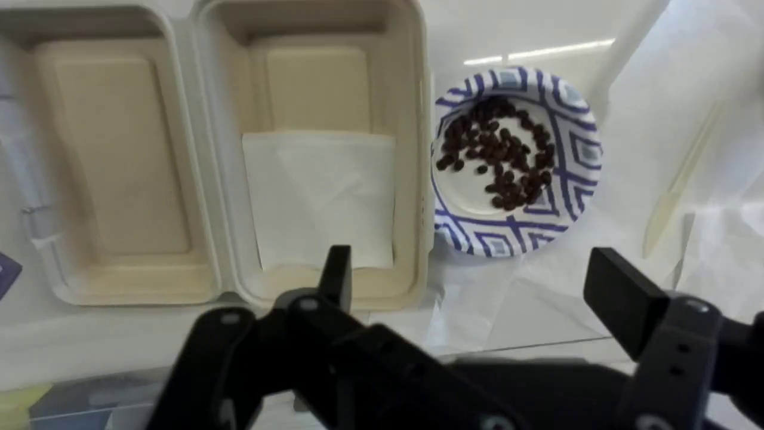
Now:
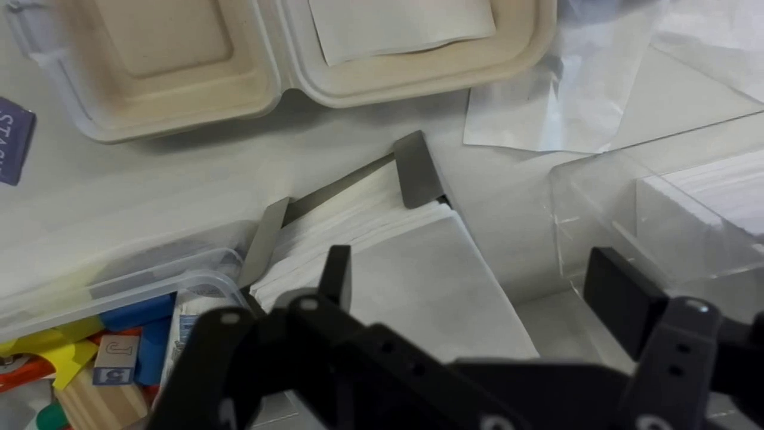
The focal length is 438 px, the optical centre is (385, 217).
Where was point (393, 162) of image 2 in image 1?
hidden
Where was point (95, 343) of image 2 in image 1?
out of view
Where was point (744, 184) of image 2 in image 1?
hidden
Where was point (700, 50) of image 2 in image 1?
[549, 292]
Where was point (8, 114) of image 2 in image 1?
[0, 265]
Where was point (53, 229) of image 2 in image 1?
[12, 351]
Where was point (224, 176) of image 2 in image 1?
[168, 329]
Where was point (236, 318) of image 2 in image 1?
on the gripper
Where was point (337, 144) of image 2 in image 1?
hidden
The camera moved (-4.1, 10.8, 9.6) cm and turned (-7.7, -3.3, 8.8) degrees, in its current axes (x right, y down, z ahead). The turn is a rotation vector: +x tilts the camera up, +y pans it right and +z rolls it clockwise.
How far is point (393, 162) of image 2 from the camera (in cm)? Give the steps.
In image 1: hidden, so can't triangulate
Depth by eye: about 32.6 cm
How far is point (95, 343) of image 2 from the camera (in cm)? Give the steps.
In image 1: out of view, so can't triangulate
Depth by eye: about 37.4 cm
